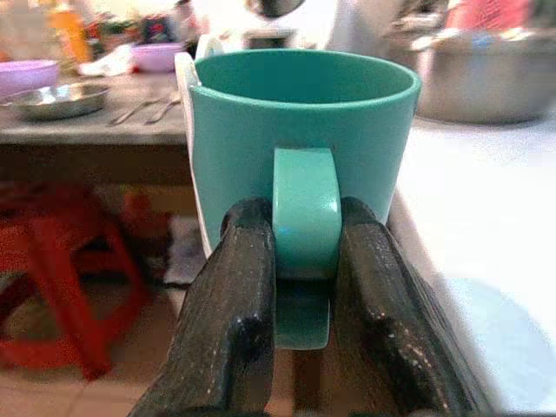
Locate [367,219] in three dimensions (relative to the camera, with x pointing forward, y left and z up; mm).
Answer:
(78, -20, -3)

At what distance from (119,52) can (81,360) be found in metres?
0.833

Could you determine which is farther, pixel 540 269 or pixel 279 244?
pixel 540 269

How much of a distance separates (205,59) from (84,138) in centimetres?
46.1

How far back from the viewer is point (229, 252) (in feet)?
0.225

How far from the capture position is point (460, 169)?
34.2 centimetres

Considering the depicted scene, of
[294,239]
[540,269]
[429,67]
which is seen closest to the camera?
[294,239]

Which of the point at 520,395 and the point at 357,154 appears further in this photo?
the point at 520,395

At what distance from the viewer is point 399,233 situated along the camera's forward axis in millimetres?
292

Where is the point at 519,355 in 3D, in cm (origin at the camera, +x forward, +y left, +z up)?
(15.7, -10.7, -6.8)

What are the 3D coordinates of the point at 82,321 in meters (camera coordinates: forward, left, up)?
(0.894, 0.501, -0.301)

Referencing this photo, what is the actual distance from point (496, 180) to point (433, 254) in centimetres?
14.0

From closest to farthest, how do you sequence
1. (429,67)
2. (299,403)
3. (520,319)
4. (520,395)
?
1. (520,395)
2. (520,319)
3. (429,67)
4. (299,403)

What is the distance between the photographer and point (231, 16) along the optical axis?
2.765 feet

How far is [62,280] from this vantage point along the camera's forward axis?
854 millimetres

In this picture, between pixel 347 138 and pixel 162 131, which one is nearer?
pixel 347 138

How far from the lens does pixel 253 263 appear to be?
0.066 m

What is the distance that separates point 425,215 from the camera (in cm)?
26.9

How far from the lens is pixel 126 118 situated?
570mm

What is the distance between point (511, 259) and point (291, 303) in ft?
0.638

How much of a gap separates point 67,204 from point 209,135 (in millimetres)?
933

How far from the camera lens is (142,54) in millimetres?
956
